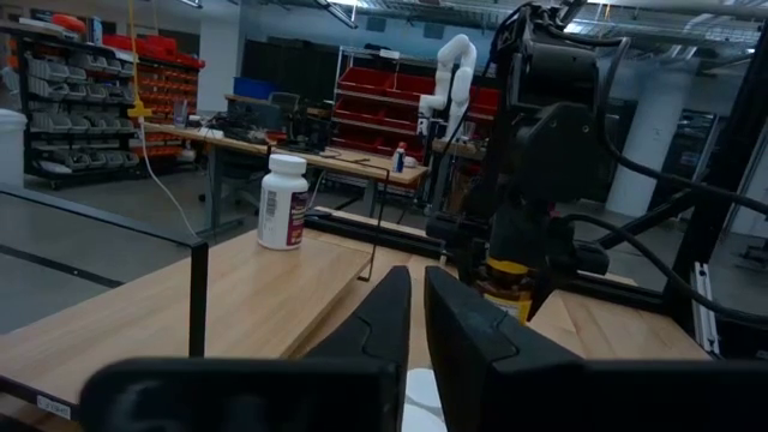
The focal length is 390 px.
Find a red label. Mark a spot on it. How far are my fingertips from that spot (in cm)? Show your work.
Where the fingertips would meet: at (422, 288), depth: about 11.0 cm
Red label: at (300, 196), depth: about 54.4 cm
Forward = object depth - fingertip depth = 54.4 - 11.0 = 43.4 cm
Right of the fingertips: about -13.1 cm
Down from the fingertips: about -5.2 cm
Straight-line distance = sqrt(forward^2 + right^2 + down^2) = sqrt(43.4^2 + (-13.1)^2 + (-5.2)^2) = 45.6 cm
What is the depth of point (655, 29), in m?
3.92
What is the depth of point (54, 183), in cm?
339.4
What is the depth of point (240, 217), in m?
3.19
